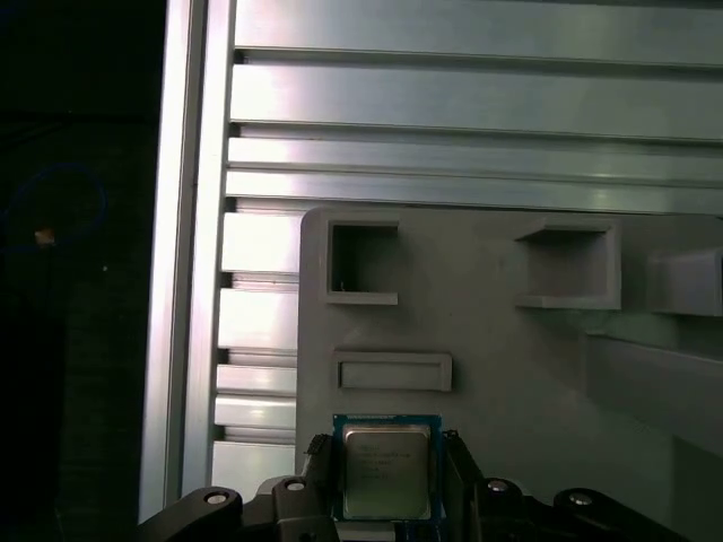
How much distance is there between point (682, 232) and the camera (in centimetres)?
22.6

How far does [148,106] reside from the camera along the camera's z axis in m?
1.111

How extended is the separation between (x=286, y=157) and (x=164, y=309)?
0.103 m

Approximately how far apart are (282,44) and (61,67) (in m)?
1.204

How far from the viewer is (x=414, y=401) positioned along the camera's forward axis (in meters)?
0.223

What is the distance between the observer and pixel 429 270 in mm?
226

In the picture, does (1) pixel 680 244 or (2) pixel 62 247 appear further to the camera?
(2) pixel 62 247

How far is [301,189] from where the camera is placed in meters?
0.236

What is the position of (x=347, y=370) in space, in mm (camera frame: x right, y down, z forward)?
(-7, 46, 216)

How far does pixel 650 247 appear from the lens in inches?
8.89

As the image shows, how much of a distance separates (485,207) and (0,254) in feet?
4.224

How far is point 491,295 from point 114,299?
109.9 centimetres

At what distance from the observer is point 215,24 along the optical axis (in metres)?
0.238

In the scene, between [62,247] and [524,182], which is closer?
[524,182]

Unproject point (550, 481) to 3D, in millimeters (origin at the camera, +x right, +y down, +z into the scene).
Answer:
(95, 103, 222)

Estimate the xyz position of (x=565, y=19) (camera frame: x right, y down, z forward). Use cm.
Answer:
(10.9, -13.7, 23.6)

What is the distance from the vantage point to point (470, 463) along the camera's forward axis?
0.412 ft

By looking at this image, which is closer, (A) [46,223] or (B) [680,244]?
(B) [680,244]

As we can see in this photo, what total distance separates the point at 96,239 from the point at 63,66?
453mm

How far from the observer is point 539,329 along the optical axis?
224mm
